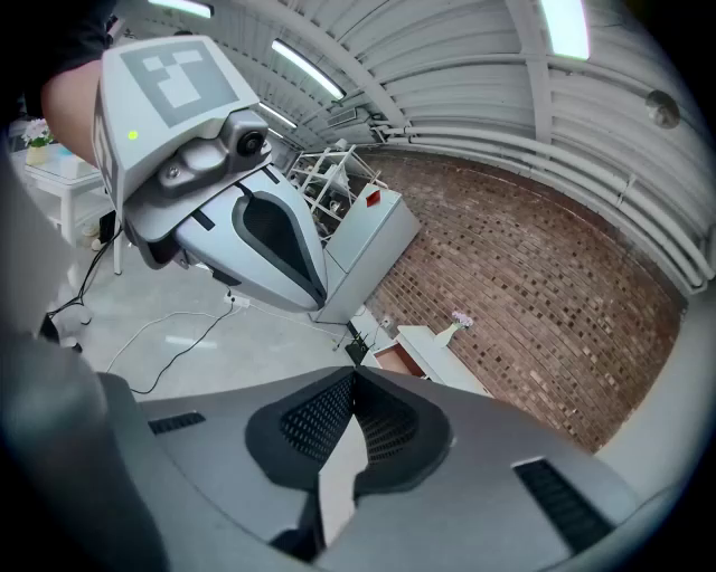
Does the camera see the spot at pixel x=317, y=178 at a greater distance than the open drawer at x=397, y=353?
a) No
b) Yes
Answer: b) Yes
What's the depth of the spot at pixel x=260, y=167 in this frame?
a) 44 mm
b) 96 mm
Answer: b) 96 mm
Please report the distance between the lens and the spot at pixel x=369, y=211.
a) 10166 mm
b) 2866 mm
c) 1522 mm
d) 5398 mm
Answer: c) 1522 mm
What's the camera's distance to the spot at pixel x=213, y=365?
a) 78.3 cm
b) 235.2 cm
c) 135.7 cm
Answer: a) 78.3 cm
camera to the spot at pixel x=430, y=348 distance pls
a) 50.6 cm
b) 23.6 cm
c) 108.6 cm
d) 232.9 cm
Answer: c) 108.6 cm
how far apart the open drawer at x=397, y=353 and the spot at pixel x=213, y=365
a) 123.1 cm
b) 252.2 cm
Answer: a) 123.1 cm
